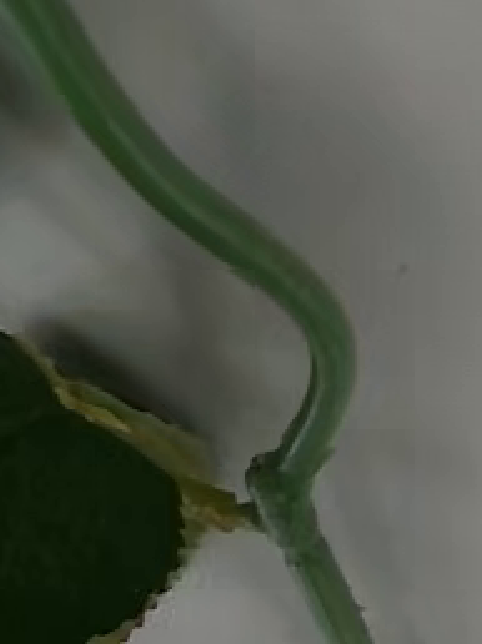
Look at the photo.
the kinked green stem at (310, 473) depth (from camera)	12.4 centimetres
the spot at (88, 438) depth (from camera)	8.6 centimetres
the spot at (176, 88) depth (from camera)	9.9 centimetres
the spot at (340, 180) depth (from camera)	10.2 centimetres
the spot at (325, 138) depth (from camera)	9.9 centimetres
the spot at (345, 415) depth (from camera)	11.9 centimetres
